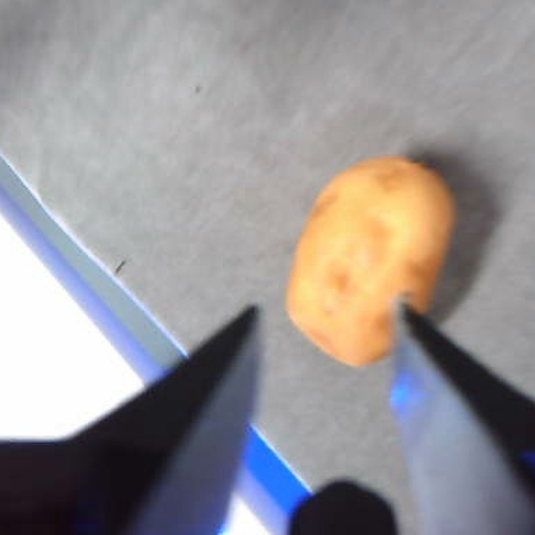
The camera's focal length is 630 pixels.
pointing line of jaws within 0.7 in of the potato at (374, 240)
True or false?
false
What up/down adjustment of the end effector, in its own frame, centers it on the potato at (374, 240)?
1.4 in down
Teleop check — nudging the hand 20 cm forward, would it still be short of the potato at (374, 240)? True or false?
false
